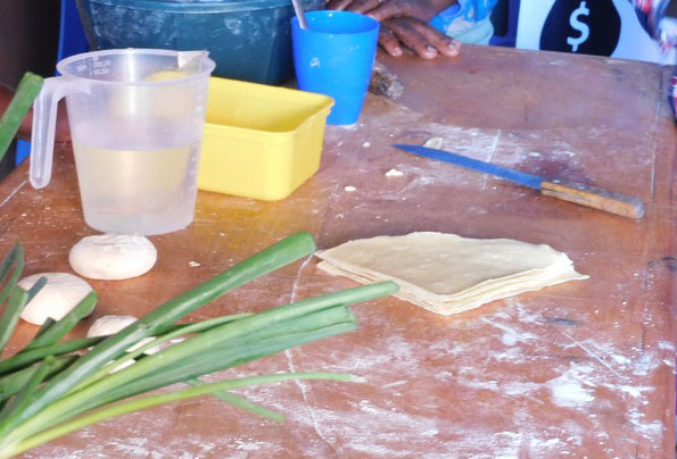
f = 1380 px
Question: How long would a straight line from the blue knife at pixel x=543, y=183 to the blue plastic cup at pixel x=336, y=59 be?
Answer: 261 millimetres

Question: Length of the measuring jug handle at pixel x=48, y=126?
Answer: 91 millimetres

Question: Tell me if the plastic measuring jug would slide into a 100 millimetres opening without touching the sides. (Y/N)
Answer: N

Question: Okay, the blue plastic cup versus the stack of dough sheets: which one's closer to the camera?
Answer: the stack of dough sheets

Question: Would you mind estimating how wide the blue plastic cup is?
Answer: 83 millimetres

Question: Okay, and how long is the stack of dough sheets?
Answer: 217 millimetres

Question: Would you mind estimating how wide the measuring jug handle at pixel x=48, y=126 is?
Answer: 18 millimetres

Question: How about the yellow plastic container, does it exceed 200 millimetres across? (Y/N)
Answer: N

